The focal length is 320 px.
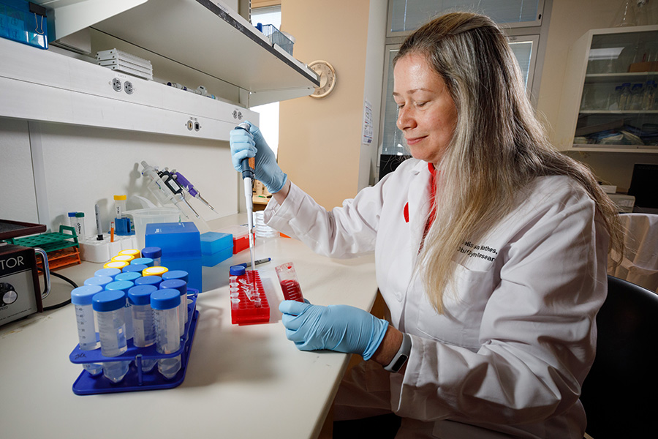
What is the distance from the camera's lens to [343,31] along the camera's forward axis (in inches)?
115

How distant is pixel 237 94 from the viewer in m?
1.98

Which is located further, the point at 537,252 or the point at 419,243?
the point at 419,243

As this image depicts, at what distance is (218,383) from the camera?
22.2 inches

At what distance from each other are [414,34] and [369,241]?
0.70 m

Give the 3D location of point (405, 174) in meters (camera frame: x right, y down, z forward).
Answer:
(0.29, -0.17, 1.21)

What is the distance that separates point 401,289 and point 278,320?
359 millimetres

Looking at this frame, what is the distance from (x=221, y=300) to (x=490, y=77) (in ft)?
2.93

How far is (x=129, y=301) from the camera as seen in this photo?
1.84 feet

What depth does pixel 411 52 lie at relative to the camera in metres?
0.86

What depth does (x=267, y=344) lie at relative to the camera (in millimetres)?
692

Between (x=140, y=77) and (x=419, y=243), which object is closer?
(x=419, y=243)

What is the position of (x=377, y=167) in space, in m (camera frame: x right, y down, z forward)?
(0.57, -0.62, 3.82)

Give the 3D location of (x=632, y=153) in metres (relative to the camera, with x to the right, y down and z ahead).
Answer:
(2.69, -0.59, 2.88)

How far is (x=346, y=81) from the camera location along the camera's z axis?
9.74 ft

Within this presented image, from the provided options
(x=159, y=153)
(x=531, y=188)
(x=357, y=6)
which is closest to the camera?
(x=531, y=188)

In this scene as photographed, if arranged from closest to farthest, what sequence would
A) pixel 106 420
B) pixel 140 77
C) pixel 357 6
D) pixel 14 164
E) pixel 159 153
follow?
1. pixel 106 420
2. pixel 14 164
3. pixel 140 77
4. pixel 159 153
5. pixel 357 6

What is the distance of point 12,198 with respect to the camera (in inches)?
37.5

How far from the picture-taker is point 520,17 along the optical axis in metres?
3.18

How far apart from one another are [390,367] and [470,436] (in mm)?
293

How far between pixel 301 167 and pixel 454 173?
2510 millimetres

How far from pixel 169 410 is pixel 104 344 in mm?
152

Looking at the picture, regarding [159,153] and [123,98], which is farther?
[159,153]
